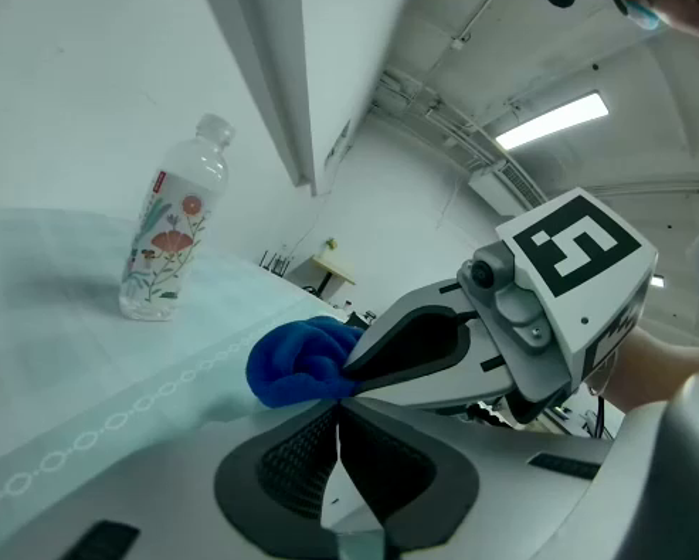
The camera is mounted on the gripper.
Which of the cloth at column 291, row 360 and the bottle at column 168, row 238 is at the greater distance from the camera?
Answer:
The bottle is the more distant one.
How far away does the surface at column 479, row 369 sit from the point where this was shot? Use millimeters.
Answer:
105 mm from the camera.
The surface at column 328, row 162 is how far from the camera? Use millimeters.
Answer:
Depth: 2312 mm.
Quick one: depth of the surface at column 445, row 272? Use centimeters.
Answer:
The depth is 317.9 cm.
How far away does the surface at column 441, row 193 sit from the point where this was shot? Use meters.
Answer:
The depth is 3.031 m.
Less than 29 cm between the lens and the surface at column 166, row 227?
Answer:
yes
